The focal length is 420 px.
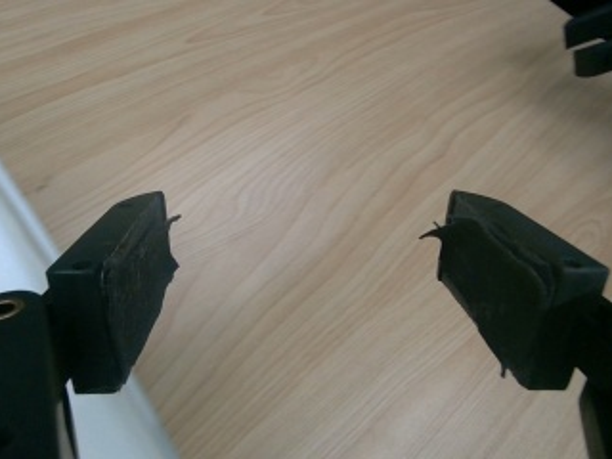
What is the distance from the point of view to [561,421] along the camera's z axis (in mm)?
243

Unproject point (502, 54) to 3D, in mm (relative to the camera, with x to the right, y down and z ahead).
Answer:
(190, -171, 415)

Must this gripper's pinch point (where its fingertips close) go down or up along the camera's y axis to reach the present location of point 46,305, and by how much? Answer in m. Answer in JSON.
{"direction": "down", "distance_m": 0.018}

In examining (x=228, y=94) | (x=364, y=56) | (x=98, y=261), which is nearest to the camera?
(x=98, y=261)

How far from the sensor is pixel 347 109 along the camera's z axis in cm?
32.5

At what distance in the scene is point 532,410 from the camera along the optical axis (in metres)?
0.24

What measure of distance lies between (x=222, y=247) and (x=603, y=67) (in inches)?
11.99

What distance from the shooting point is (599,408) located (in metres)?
0.07

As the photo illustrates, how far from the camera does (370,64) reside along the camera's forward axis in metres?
0.36

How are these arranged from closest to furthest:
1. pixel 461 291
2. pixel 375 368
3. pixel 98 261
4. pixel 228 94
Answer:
pixel 98 261, pixel 461 291, pixel 375 368, pixel 228 94

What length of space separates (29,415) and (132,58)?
0.31 meters

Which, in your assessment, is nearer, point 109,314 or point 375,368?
point 109,314

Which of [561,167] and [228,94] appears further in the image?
[561,167]

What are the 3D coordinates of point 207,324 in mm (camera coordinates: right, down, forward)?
(-53, 51, 220)

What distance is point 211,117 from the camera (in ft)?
0.95

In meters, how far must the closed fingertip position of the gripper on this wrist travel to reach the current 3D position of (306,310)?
0.14

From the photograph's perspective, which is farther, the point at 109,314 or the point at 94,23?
the point at 94,23

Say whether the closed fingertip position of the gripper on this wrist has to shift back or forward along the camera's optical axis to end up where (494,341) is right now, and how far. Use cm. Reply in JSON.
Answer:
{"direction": "back", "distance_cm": 1.9}

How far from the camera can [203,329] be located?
0.715ft

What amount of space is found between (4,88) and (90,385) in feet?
0.90

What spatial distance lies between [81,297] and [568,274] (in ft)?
0.27

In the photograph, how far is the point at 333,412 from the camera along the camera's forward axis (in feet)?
0.70

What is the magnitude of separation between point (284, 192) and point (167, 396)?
0.460 ft

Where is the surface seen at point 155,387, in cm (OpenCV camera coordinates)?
(-7.4, 7.8, 19.9)

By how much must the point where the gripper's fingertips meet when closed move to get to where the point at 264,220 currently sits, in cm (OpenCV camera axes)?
(-2.4, -0.1, 15.1)

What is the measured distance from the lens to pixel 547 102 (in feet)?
1.29

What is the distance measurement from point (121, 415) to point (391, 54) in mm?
345
